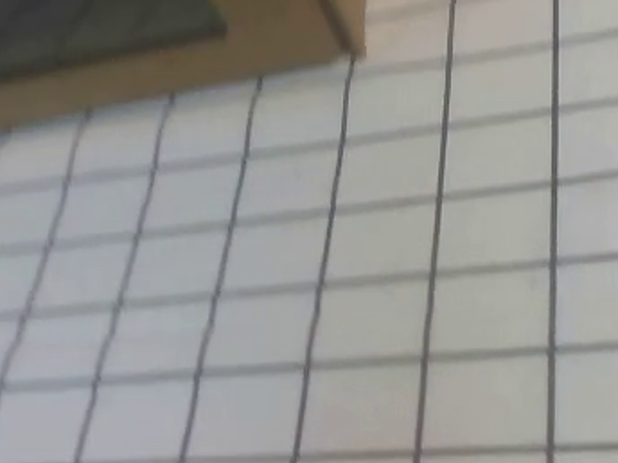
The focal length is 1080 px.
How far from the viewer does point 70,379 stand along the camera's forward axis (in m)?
0.474

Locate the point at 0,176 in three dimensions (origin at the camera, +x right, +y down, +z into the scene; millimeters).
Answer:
(-158, -28, 574)

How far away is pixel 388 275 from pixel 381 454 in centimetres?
8.0

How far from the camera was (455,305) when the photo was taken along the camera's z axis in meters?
0.419

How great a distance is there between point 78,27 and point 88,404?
18.0 centimetres

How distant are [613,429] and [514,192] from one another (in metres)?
0.115

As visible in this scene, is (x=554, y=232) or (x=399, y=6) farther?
(x=399, y=6)

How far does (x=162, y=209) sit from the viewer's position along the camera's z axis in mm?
514

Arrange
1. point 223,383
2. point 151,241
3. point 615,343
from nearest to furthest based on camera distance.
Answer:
point 615,343 < point 223,383 < point 151,241

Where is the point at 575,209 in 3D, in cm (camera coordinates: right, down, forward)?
(10.5, -0.9, 42.4)

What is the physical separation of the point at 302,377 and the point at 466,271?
0.077m

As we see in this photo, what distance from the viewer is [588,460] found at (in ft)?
1.186

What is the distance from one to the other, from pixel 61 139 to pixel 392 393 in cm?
25.3

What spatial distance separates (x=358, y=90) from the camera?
511mm

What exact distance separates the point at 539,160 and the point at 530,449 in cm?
12.9

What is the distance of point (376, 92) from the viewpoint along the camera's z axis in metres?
0.506

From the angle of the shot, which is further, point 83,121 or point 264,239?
point 83,121

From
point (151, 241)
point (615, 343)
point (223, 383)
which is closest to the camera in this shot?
point (615, 343)

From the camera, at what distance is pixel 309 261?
0.461 meters

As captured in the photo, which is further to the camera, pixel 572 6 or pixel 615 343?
pixel 572 6

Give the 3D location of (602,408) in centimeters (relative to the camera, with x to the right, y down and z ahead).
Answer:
(10.2, 6.2, 37.0)

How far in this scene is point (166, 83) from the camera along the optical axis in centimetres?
54.5

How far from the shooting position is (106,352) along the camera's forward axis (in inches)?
18.73
